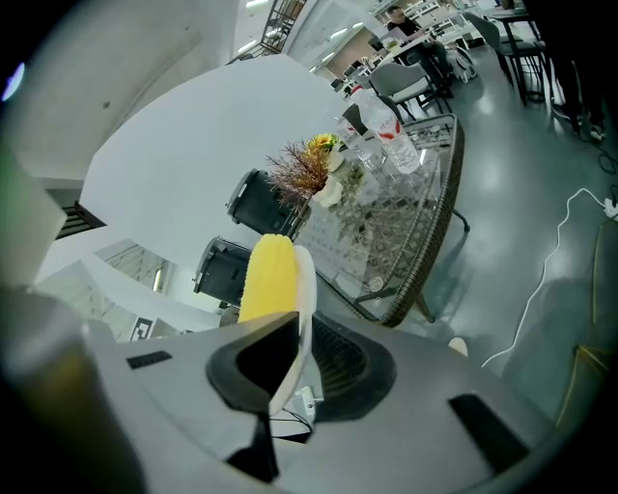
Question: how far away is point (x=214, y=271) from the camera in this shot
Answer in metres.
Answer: Close to 1.28 metres.

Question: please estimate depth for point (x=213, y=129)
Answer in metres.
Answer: Looks like 1.35 metres.

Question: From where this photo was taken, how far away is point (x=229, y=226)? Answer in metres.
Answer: Point (x=229, y=226) sits about 1.74 metres away.

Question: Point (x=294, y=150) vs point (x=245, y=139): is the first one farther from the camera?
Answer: No.

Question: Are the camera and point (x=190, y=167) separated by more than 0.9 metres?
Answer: Yes.

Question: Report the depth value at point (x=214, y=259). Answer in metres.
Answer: 1.28 metres from the camera.

